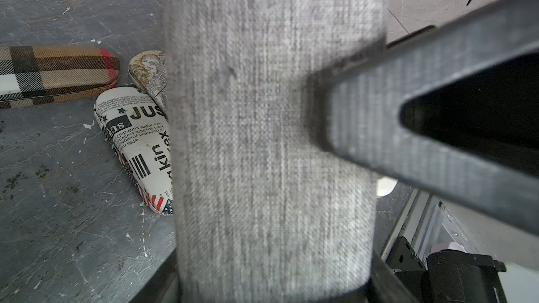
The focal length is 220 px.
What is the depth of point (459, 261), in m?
0.275
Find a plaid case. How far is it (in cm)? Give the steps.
Position in the image: (15, 76)
Edge pixels: (35, 46), (39, 104)
Span in the image = sqrt((39 - 35)**2 + (104 - 46)**2) = 58 px
Actual span ~ 6.0 cm
Distance = focal length * actual span / span in the image = 220 * 6.0 / 58 = 22.8 cm
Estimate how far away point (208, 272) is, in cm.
6.0
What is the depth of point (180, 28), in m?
0.054
